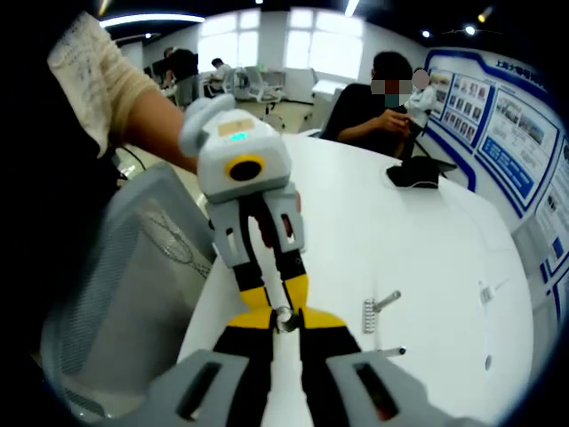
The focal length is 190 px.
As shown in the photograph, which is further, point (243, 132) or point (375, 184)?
point (375, 184)

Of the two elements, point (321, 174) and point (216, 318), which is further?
point (321, 174)

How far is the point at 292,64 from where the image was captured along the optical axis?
322.9cm

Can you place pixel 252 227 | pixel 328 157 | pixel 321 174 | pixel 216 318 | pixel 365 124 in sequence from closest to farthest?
pixel 216 318 → pixel 252 227 → pixel 321 174 → pixel 328 157 → pixel 365 124

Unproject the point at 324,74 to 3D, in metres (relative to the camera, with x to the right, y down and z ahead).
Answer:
(0.834, -3.339, 3.268)

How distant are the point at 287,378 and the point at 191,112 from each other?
0.289m

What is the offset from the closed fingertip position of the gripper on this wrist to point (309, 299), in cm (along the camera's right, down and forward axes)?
(2.7, 4.8, 11.7)

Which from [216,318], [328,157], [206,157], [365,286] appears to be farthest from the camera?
[328,157]

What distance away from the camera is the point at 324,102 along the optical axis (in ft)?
6.191

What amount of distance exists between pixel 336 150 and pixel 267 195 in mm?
469

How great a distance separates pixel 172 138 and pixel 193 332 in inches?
10.39

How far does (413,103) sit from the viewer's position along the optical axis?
5.130 ft

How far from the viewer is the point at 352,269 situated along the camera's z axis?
0.280 m

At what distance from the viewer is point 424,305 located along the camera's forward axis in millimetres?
233

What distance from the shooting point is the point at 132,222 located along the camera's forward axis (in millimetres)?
180

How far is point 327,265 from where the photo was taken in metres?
0.283

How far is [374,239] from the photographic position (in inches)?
12.78

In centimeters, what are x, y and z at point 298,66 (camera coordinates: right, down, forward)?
(24.7, -356.1, 324.6)

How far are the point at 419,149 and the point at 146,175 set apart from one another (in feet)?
14.333

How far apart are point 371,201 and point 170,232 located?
0.405m

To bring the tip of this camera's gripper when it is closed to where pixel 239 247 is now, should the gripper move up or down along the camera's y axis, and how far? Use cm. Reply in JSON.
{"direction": "up", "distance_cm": 3.9}

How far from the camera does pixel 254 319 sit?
0.084 metres

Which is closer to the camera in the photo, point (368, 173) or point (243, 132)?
point (243, 132)

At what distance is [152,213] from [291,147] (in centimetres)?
43.9

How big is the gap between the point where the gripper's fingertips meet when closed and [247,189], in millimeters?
99

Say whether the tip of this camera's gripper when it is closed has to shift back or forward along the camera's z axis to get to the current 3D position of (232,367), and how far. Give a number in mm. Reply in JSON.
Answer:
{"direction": "back", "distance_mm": 80}

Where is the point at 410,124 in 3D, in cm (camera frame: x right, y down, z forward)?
(50.8, -39.8, 57.7)
